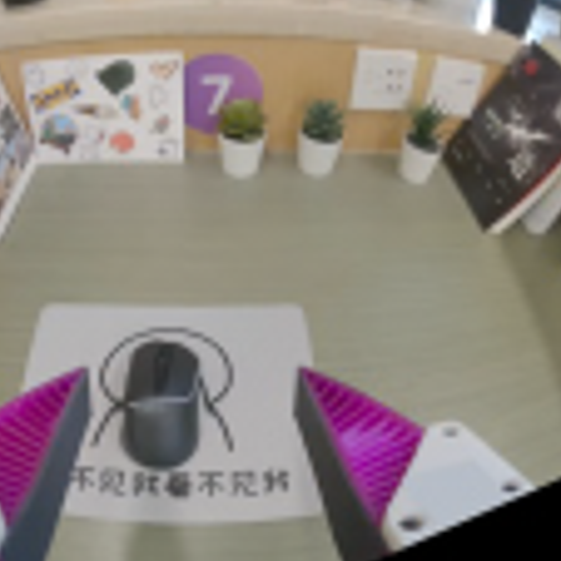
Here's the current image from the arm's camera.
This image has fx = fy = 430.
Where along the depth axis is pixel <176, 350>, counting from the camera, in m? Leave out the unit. 0.350
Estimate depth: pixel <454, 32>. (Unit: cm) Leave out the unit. 47.1
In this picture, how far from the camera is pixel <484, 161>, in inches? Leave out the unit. 21.4
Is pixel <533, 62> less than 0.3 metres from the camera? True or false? false
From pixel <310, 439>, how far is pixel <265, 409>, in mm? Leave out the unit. 224
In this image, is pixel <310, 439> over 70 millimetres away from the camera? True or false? true
